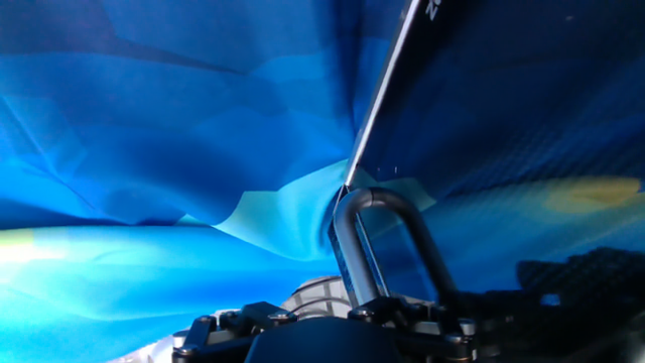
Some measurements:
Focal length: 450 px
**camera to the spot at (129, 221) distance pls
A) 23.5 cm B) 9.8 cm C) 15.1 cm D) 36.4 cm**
D) 36.4 cm

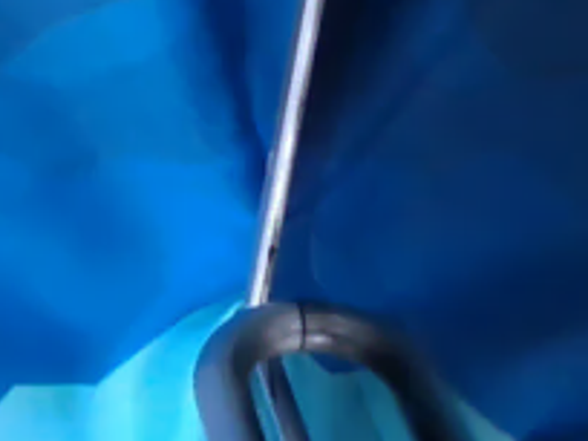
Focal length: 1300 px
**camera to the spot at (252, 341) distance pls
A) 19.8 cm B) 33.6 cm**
B) 33.6 cm

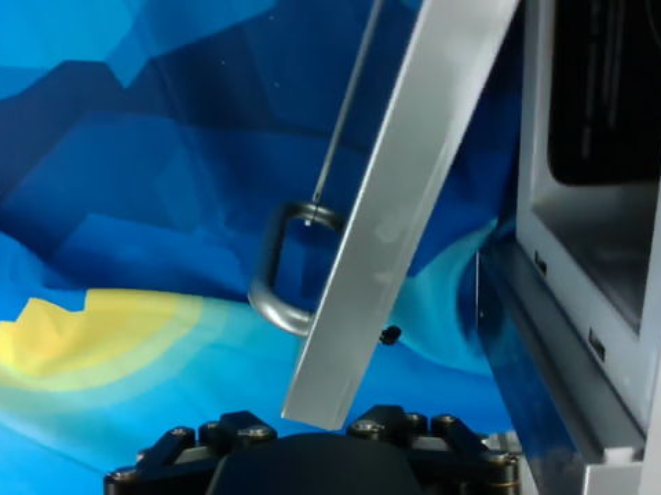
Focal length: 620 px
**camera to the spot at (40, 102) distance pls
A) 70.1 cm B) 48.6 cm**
B) 48.6 cm

